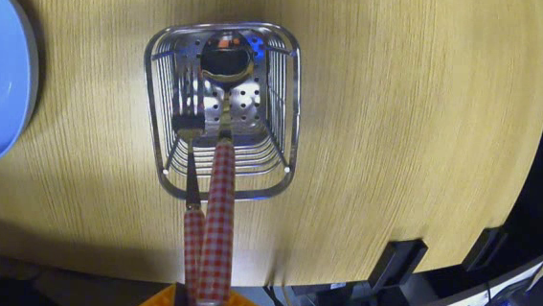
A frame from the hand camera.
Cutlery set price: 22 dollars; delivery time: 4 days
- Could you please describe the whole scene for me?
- The photo looks down on a light wooden surface with a metal wire basket on it. A fork and a spoon with red and white checked handles extend over the basket from the bottom of the view. Part of a blue dish shows at the left edge, and some dark objects are visible at the lower right.
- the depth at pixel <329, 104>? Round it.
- about 10 inches
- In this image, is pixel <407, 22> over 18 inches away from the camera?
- no
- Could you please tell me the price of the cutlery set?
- The cutlery set costs 22 dollars.
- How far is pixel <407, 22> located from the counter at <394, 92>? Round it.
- about 3 inches
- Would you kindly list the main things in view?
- A fork, a spoon, a metal basket, a blue dish and a wooden surface.
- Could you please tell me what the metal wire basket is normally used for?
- It is normally used for holding or draining things such as cutlery.
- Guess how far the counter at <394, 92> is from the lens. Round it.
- about 10 inches
